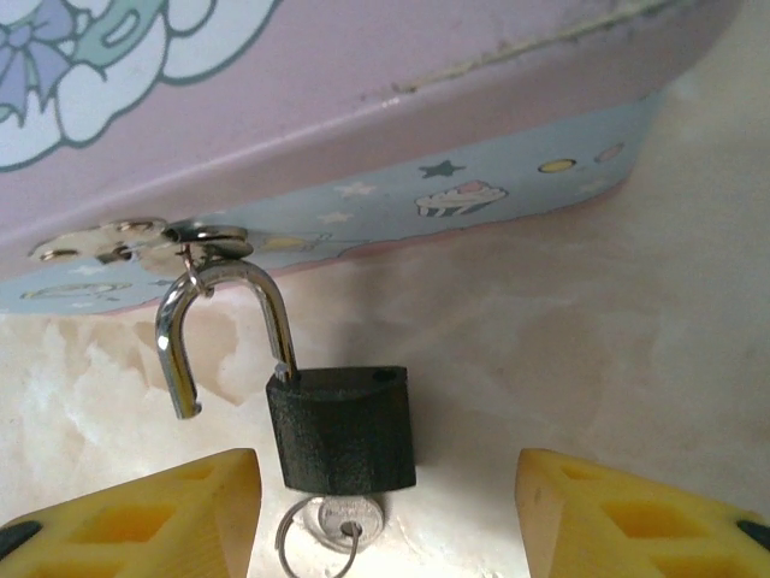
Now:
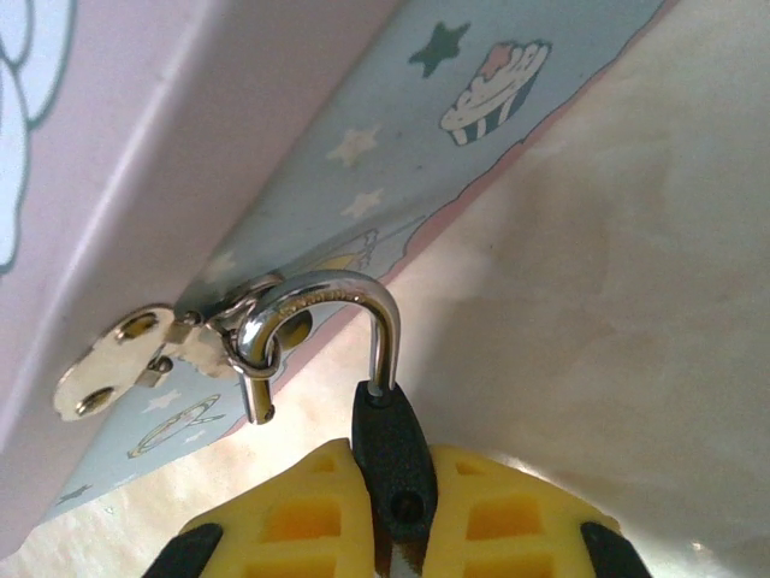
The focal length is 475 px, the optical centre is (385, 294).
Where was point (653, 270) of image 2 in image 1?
[633, 415]
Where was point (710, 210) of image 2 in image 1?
[680, 377]
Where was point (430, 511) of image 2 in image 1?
on the gripper
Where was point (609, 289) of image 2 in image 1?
[596, 425]
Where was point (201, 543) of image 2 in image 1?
on the gripper
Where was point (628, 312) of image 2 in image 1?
[609, 446]
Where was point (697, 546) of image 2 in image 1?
out of view
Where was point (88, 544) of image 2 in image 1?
out of view
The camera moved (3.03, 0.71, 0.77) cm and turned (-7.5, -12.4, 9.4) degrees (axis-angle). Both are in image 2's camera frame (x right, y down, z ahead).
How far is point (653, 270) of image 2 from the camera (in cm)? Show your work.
Match in image 1: (633, 415)
Lens distortion: small
Without the rotation = (633, 415) rotated by (7.5, 12.4, -9.4) degrees = (790, 308)
Shift in x = 790 - 653 = 137 px
Pixels from centre = 790 - 385 = 405 px
Depth = (focal length * move right - pixels from centre * move ahead) / shift = (475 * 3.03 - 405 * 0.77) / 137 = (1439.25 - 311.85) / 137 = 1127.4 / 137 = 8.2 cm
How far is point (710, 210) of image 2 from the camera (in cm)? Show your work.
Match in image 1: (680, 377)
Lens distortion: small
Without the rotation = (680, 377) rotated by (7.5, 12.4, -9.4) degrees = (850, 256)
Shift in x = 850 - 710 = 140 px
Pixels from centre = 850 - 385 = 465 px
Depth = (focal length * move right - pixels from centre * move ahead) / shift = (475 * 3.03 - 465 * 0.77) / 140 = (1439.25 - 358.05) / 140 = 1081.2 / 140 = 7.7 cm
